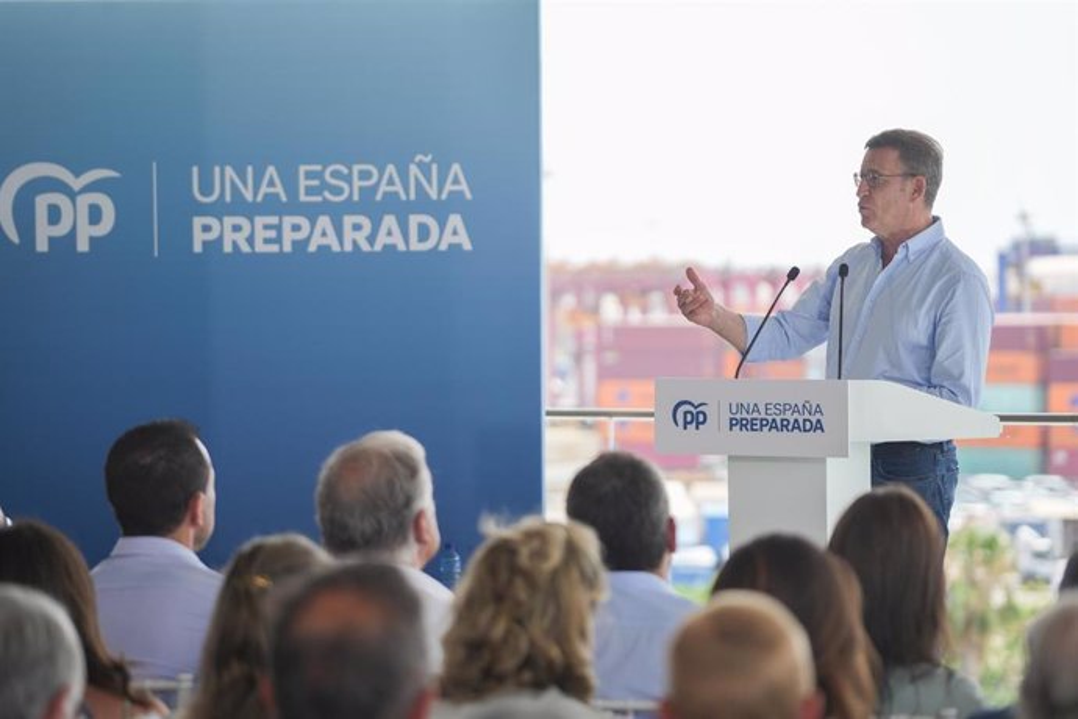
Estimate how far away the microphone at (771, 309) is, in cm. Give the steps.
Edges: (797, 266), (733, 376)
True size across the view: about 34.5 cm
Size in pixels = sqrt((797 - 733)^2 + (376 - 266)^2) = 127 px
Focal length: about 3020 px
Distance from the camera = focal length * true size / size in pixels = 3020 * 34.5 / 127 = 820.4 cm
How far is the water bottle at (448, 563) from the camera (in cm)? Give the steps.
Edges: (452, 544), (446, 586)
True size across the view: about 14.6 cm
Size in pixels = sqrt((452 - 446)^2 + (586 - 544)^2) = 42 px
Distance from the camera = focal length * true size / size in pixels = 3020 * 14.6 / 42 = 1049.8 cm
